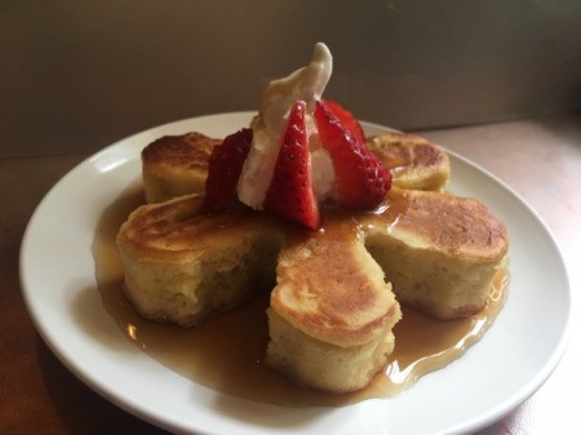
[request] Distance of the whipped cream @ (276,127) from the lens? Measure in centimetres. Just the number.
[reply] 37.4
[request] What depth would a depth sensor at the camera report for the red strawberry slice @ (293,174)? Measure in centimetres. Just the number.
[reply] 36.5
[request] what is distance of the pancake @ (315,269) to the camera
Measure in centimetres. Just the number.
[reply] 35.7
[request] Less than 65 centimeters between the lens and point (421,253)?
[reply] yep
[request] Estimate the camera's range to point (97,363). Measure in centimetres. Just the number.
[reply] 33.0
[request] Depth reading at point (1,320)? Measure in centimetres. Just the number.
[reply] 37.1
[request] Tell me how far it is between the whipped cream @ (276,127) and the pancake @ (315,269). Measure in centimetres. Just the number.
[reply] 5.7
